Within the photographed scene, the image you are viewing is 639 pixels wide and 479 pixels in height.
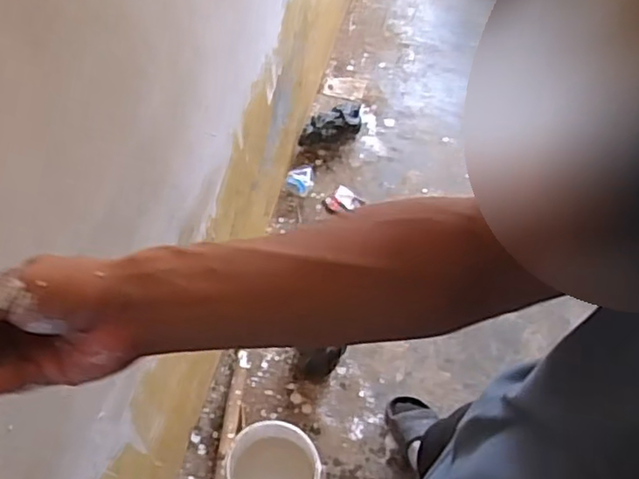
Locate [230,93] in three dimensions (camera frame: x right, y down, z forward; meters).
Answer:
(-0.166, -0.270, 1.133)

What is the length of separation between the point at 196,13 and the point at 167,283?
59.2 cm

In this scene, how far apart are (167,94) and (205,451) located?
86.2 cm

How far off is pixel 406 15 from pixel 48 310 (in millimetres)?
2033

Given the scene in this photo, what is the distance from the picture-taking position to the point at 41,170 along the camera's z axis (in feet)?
1.817

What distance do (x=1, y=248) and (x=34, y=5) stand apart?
0.202 meters

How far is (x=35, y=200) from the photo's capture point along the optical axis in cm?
55.2

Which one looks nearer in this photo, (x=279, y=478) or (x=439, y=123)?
(x=279, y=478)

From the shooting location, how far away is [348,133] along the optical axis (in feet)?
6.021

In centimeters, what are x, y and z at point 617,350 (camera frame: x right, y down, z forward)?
(14.9, 5.6, 33.4)

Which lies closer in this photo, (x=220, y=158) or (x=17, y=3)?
(x=17, y=3)

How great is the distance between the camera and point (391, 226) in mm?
394

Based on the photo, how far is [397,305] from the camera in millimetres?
403

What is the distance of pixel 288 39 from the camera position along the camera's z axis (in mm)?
1412

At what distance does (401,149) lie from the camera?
1.849 meters

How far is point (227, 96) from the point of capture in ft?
3.701

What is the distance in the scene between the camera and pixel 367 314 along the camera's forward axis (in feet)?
1.312

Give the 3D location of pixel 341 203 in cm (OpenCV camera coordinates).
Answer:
(5.6, -10.1, 173.3)

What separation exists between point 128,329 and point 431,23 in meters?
2.010

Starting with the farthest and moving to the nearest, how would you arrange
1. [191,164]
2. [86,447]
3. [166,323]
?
[191,164]
[86,447]
[166,323]

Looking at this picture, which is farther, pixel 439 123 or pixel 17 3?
pixel 439 123

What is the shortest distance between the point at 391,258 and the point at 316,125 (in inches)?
55.14

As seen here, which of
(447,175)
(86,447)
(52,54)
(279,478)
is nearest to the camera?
(52,54)
